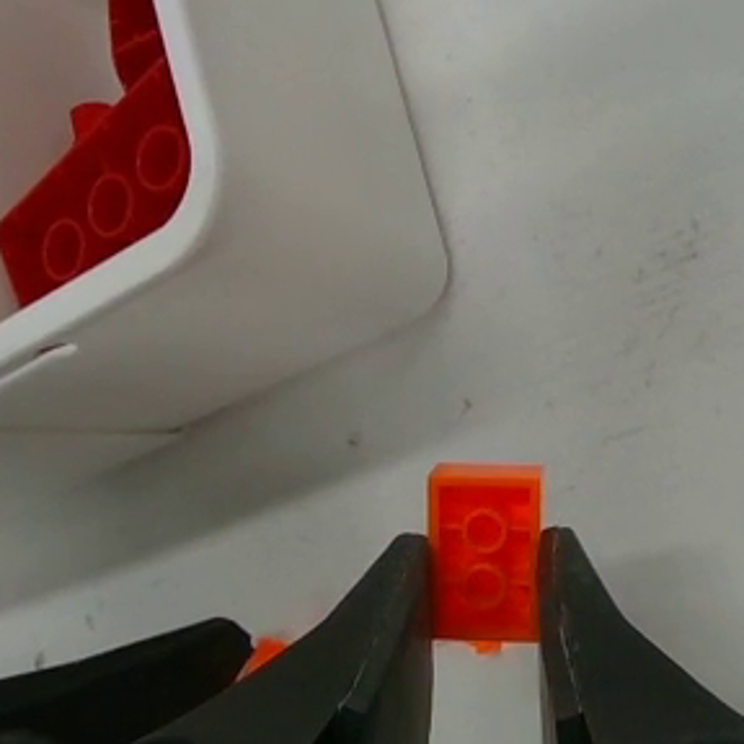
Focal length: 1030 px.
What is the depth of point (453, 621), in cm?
14.3
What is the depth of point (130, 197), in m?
0.20
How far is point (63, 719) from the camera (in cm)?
20.1
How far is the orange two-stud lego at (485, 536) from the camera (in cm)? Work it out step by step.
Actual size ~ 2.5 cm
Edges: (485, 466), (485, 641)
Size in the image = 641 - 466 = 175 px
Distance from the camera = focal length * actual size / size in the image = 1030 * 2.5 / 175 = 14.7 cm
